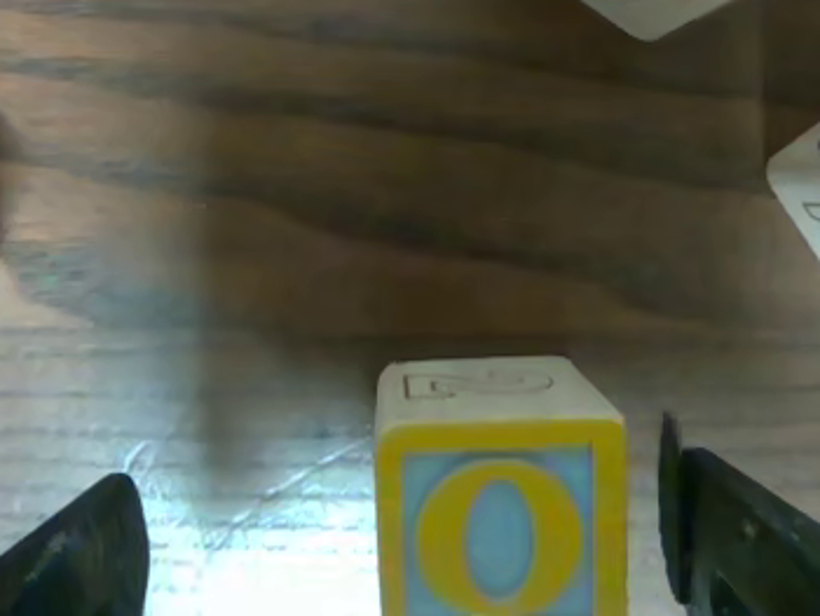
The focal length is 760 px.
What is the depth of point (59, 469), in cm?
12.0
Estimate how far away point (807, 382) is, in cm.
11.8
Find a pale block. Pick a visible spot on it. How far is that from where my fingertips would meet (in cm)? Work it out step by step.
Where the fingertips would meet: pixel (387, 536), depth ≈ 9.5 cm
Pale block: pixel (502, 495), depth ≈ 8.8 cm
Forward = object depth − fingertip depth = 8.8 − 9.5 = -0.7 cm
Right of the fingertips ≈ 1.3 cm
Down from the fingertips ≈ -0.7 cm
Straight-line distance = √(forward² + right² + down²) = √((-0.7)² + 1.3² + (-0.7)²) = 1.6 cm
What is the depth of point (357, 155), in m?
0.115
